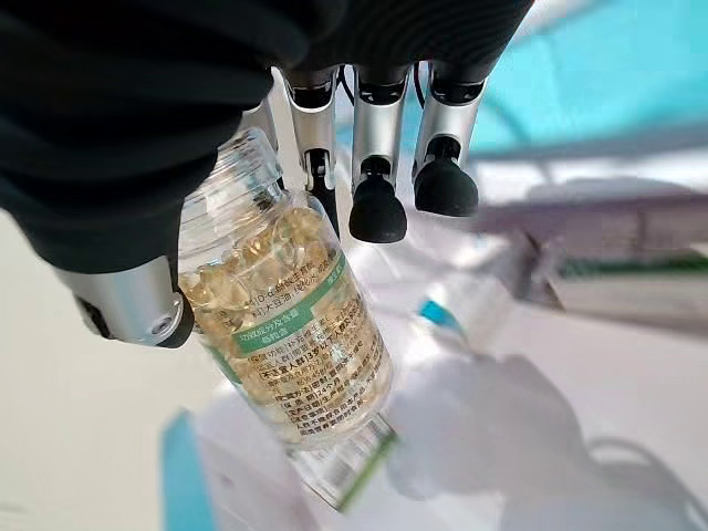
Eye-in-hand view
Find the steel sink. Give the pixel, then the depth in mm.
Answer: I can't tell, because I don't see any steel sink.
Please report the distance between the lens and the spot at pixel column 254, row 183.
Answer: About 89 millimeters.
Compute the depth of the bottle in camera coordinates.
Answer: Roughly 94 millimeters.
